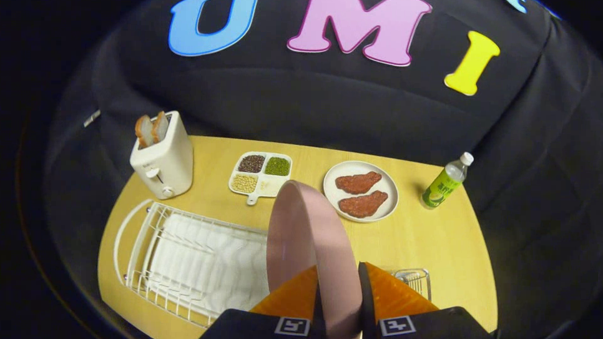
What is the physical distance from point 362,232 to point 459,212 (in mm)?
328

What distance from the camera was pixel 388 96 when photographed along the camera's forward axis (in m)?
0.555

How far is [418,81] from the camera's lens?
49.9 centimetres

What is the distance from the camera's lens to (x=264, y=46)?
45.6 centimetres

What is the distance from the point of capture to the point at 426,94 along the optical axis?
53.1cm

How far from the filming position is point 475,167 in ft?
2.407

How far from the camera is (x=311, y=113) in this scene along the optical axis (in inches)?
24.62

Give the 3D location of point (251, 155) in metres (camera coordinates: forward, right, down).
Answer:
(0.587, -0.146, -0.049)

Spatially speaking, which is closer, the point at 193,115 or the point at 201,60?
the point at 201,60

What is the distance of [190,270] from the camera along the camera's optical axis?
13.27 inches

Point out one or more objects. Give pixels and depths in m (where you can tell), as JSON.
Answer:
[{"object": "white toaster", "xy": [163, 160]}, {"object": "green bottle", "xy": [445, 181], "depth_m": 0.402}, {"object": "small wire basket", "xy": [414, 278]}, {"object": "white wire dish rack", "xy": [190, 260]}, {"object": "wooden table", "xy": [428, 244], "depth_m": 0.396}, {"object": "pink plate", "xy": [307, 231]}]

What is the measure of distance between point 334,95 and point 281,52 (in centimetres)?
21.7

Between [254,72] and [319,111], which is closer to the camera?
[254,72]

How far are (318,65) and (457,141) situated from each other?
2.161 ft

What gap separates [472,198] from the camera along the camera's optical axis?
758 mm

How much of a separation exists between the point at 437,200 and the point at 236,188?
519 mm

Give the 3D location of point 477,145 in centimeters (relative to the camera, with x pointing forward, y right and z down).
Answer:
(70.6, 82.5, -15.4)

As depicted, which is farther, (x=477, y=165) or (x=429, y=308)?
(x=477, y=165)
